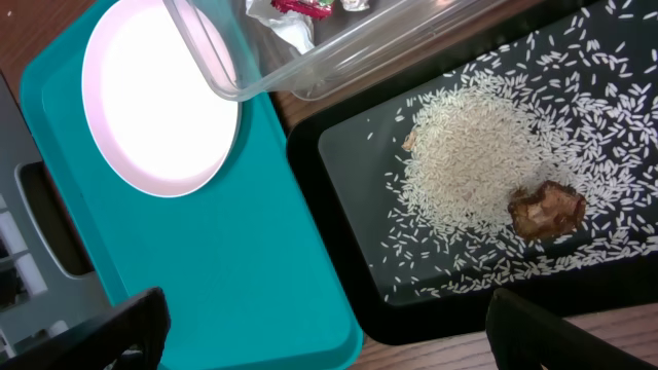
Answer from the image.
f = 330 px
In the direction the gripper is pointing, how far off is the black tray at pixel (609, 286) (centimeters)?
11.1cm ahead.

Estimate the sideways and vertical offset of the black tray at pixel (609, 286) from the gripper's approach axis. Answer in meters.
It's 0.199m to the right and 0.091m down in the gripper's frame.

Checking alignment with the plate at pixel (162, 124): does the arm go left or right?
That's left.

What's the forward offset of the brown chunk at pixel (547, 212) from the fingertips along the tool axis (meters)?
0.121m more.

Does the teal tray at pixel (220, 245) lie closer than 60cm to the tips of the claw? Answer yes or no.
Yes.

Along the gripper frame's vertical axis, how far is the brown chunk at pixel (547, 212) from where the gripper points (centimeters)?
Shift 3.7cm down.

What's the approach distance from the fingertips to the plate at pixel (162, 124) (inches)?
It's 10.0in.

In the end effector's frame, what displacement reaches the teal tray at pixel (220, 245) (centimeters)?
Using the gripper's own axes, the move from the fingertips to the teal tray at pixel (220, 245) is 11.1cm to the left, 13.0cm down and 21.5cm forward.

